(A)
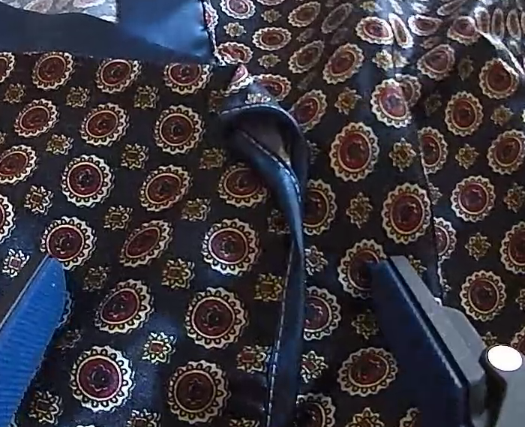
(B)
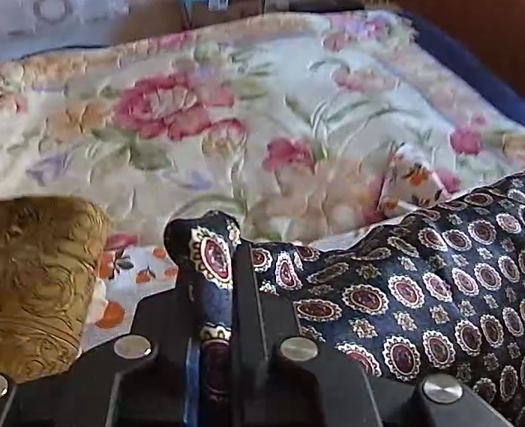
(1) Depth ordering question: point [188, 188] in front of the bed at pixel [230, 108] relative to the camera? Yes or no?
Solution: Yes.
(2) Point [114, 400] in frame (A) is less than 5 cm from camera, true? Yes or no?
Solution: No.
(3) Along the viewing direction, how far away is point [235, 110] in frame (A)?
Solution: The distance from the camera to point [235, 110] in frame (A) comes out to 13.6 cm.
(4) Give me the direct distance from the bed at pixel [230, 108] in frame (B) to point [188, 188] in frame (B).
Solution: The real-world distance between the bed at pixel [230, 108] in frame (B) and point [188, 188] in frame (B) is approximately 25.2 cm.
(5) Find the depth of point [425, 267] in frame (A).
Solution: Seen from the camera, point [425, 267] in frame (A) lies at a depth of 11.8 cm.
